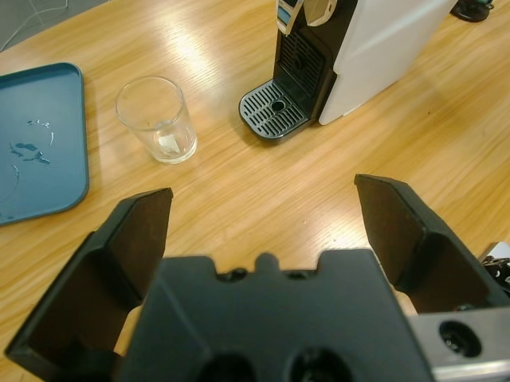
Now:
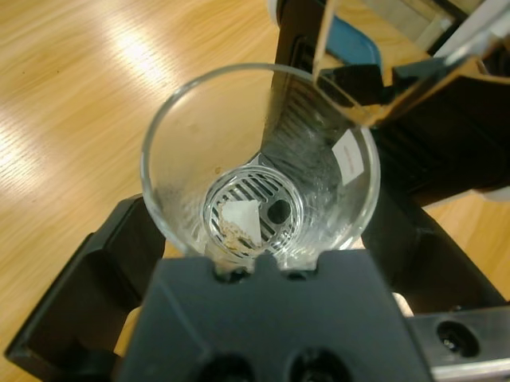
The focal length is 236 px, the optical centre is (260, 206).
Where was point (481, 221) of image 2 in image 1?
[393, 134]
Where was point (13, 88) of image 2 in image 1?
[153, 42]
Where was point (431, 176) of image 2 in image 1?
[321, 66]
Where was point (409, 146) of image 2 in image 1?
[315, 55]
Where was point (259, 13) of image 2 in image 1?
hidden
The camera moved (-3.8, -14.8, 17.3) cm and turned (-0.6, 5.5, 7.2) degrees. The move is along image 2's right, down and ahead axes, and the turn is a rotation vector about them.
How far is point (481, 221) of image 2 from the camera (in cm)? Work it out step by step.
In image 1: (393, 134)
Lens distortion: small
Without the rotation = (393, 134) rotated by (0.6, -5.5, -7.2) degrees = (355, 121)
Shift in x = 355 - 481 = -126 px
Pixels from centre = 355 - 260 = 95 px
Depth = (focal length * move right - pixels from centre * move ahead) / shift = (236 * (-3.8) - 95 * 17.3) / (-126) = (-896.8 - 1643.5) / (-126) = -2540.3 / (-126) = 20.2 cm
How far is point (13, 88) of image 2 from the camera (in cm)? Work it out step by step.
In image 1: (153, 42)
Lens distortion: too large to triangulate
Estimated depth ~ 18.6 cm
